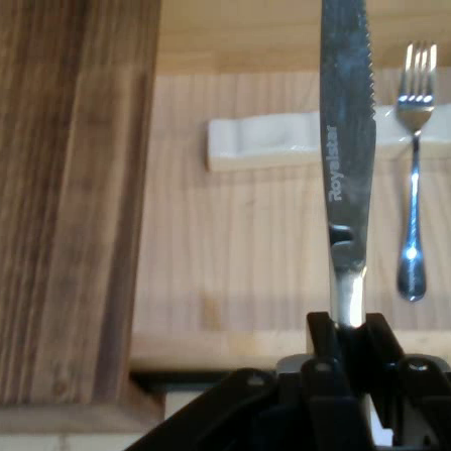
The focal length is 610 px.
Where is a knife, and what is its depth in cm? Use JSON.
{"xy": [348, 125], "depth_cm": 16.7}
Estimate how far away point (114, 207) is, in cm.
37.3
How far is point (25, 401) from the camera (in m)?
0.330
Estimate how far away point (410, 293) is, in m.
0.454
